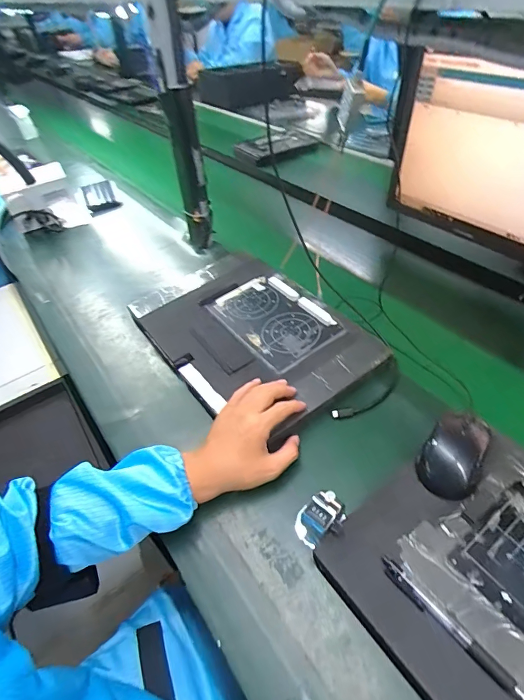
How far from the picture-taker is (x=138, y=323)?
0.65m

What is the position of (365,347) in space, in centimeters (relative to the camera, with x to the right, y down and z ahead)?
(15.0, -0.4, 56.9)

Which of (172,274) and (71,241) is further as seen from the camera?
(71,241)

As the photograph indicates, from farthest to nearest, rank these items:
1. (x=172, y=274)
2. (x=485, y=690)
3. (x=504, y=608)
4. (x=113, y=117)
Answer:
(x=113, y=117), (x=172, y=274), (x=504, y=608), (x=485, y=690)

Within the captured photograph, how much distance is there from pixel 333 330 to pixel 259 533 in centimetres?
30.8

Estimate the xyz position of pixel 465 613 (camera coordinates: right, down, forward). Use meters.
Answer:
(0.180, 0.233, 0.347)

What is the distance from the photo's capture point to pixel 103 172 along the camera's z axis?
1.13 meters

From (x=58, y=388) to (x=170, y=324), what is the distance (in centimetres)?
26.4

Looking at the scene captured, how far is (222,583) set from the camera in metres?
0.40

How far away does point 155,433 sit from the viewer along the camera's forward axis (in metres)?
0.55

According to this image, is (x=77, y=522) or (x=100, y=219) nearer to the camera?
(x=77, y=522)

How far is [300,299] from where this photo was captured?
2.098 ft

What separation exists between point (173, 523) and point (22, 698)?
0.17 meters

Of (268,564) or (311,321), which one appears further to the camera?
(311,321)

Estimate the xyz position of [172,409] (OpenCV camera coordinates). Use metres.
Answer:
(-0.129, 0.085, 0.561)

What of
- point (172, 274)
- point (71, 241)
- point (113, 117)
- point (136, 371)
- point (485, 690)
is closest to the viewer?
point (485, 690)

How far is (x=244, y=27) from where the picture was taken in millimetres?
1773

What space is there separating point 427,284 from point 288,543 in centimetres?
61.2

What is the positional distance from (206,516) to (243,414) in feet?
0.41

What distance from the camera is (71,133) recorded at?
1.35 m

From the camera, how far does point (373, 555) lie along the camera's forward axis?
38.4cm

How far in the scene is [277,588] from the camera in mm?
393

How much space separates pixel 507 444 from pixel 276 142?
1.12 m
